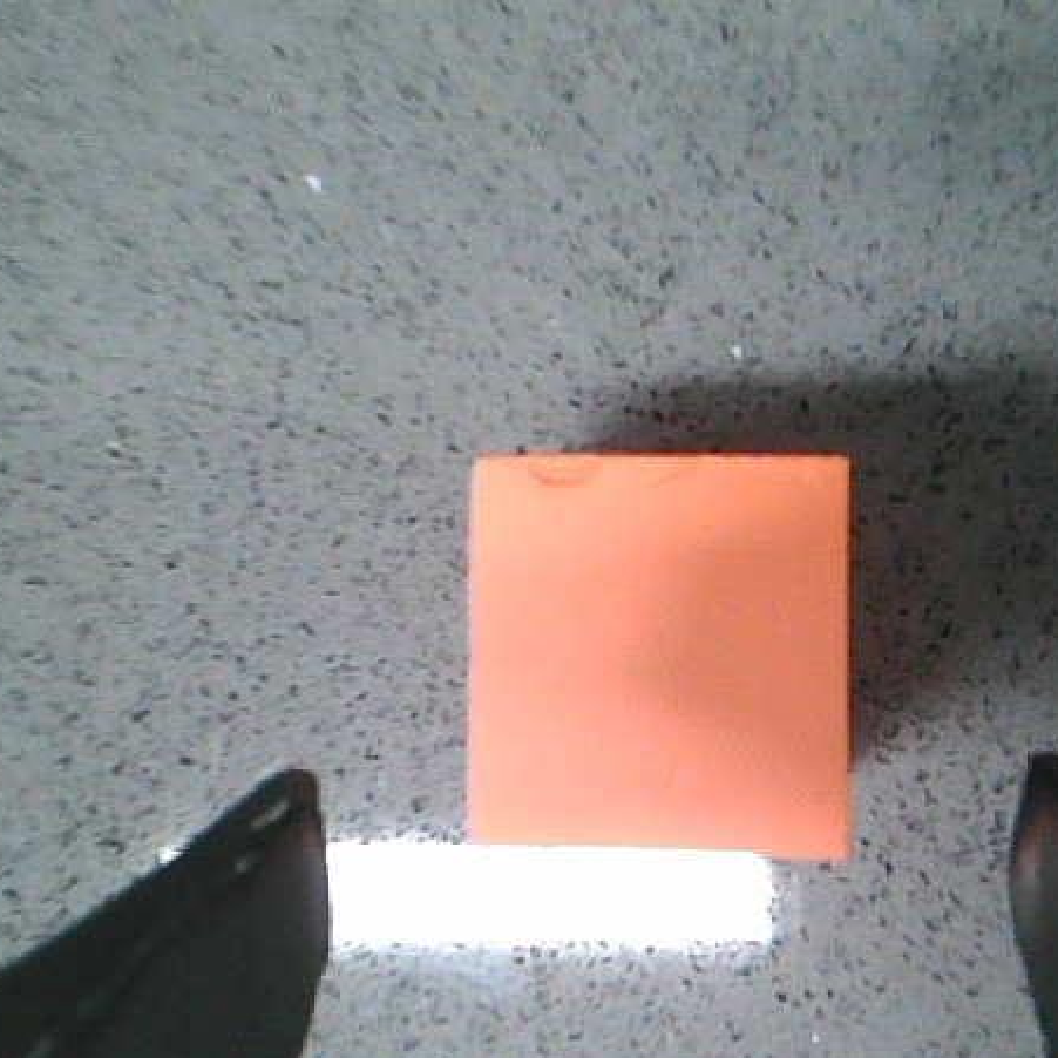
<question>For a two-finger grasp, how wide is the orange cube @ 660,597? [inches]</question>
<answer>The orange cube @ 660,597 is roughly 2.3 inches across.</answer>
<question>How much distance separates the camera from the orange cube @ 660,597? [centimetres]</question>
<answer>The z-distance from the camera to the orange cube @ 660,597 is 17.9 centimetres.</answer>
